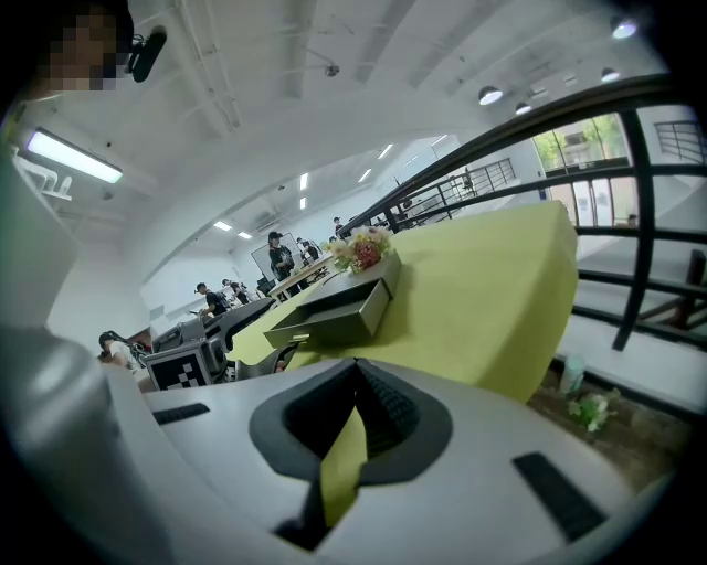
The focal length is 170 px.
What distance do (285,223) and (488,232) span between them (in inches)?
229.07

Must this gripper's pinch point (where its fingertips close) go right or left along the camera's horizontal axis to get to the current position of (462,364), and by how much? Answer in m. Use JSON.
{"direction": "right", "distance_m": 0.100}

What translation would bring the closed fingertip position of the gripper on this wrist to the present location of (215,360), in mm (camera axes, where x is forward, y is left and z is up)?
(18, 128, -27)

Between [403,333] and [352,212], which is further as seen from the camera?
[352,212]

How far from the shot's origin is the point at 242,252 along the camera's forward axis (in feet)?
16.530

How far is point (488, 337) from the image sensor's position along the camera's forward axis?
129mm

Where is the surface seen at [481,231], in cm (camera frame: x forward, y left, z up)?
(35.5, -31.7, 11.9)

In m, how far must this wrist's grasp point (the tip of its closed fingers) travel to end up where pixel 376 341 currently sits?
0.116

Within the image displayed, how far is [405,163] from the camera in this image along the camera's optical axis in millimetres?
4630

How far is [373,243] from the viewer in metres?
0.383

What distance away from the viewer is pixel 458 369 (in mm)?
120

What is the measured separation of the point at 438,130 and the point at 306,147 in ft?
10.475

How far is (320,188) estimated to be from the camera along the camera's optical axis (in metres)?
5.124

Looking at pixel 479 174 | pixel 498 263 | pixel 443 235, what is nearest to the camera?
pixel 498 263

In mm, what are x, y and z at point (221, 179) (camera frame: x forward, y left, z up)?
(1871, 1988, 1476)

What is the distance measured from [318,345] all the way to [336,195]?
596.4 cm

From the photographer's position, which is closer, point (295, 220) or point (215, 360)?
point (215, 360)

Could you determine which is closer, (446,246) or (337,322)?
(337,322)

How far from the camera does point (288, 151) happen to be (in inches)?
83.87

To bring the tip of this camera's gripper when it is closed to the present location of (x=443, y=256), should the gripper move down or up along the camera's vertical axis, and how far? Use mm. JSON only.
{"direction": "up", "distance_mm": 102}

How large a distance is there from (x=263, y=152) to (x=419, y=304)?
9.937 feet

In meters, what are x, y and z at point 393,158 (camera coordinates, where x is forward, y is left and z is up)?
(4.723, -1.263, 3.945)

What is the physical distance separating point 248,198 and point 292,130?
1310mm

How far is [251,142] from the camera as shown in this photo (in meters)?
1.904

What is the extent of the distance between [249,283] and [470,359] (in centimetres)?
632.2

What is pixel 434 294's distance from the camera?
24.1cm

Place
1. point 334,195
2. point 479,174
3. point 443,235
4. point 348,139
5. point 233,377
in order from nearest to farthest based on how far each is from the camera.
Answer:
point 233,377, point 443,235, point 348,139, point 479,174, point 334,195
